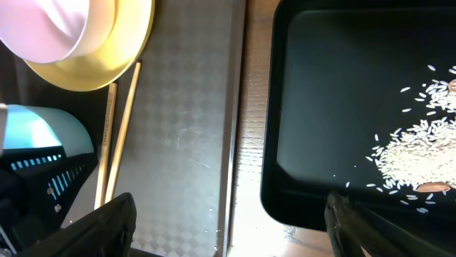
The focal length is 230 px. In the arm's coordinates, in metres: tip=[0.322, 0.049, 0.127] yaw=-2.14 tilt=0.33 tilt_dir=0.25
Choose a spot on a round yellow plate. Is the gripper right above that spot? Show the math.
Round yellow plate: pixel (83, 73)
Going straight down, the gripper lands at: (260, 135)
Offset right in the image ≈ -0.196 m
Offset up in the image ≈ 0.058 m
Image right, in the arm's axes = (cos(yaw), sin(yaw)) = (cos(-2.14), sin(-2.14)) = (-0.539, -0.842)
Image up, in the arm's axes = (-sin(yaw), cos(yaw)) = (0.842, -0.539)
Move = offset right * image right + offset up * image up = -0.196 * (-0.539, -0.842) + 0.058 * (0.842, -0.539) = (0.154, 0.134) m
Target = tip + move = (0.322, 0.049) + (0.154, 0.134) = (0.476, 0.183) m
Length of the move = sqrt(0.154^2 + 0.134^2) = 0.204 m
Lined up (within 0.02 m)? 0.204 >= 0.02, so no
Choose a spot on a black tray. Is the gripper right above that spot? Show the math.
Black tray: pixel (357, 47)
Going straight down, the gripper lands at: (260, 135)
Offset right in the image ≈ 0.076 m
Offset up in the image ≈ 0.080 m
Image right, in the arm's axes = (cos(yaw), sin(yaw)) = (cos(-2.14), sin(-2.14)) = (-0.539, -0.842)
Image up, in the arm's axes = (-sin(yaw), cos(yaw)) = (0.842, -0.539)
Move = offset right * image right + offset up * image up = 0.076 * (-0.539, -0.842) + 0.080 * (0.842, -0.539) = (0.026, -0.107) m
Target = tip + move = (0.322, 0.049) + (0.026, -0.107) = (0.348, -0.058) m
Length of the move = sqrt(0.026^2 + (-0.107)^2) = 0.110 m
Lined up (within 0.02 m)? 0.110 >= 0.02, so no
